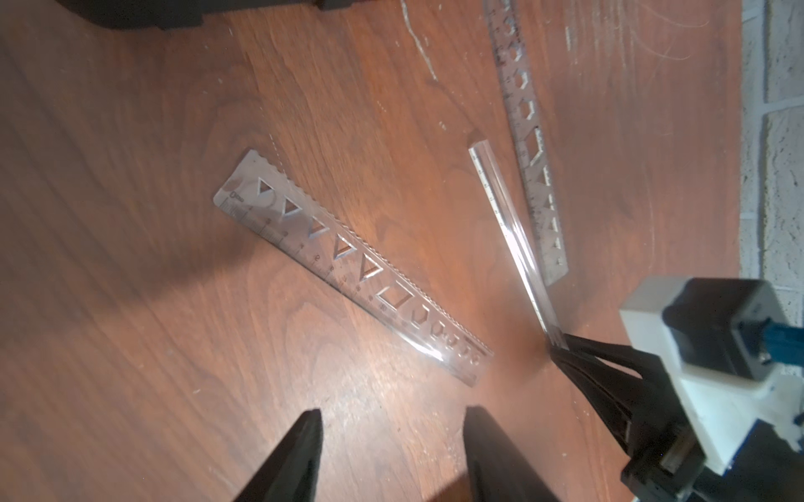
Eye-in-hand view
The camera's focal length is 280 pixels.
Q: The wavy-edged stencil ruler at (258, 197) width in meters?
A: 0.031 m
Q: Along whichever side is longest, how long is the wavy-edged stencil ruler at (258, 197) in meters?
A: 0.208 m
Q: Where along the depth axis is the wavy-edged stencil ruler at (258, 197), counting from the camera in meters?
A: 0.143 m
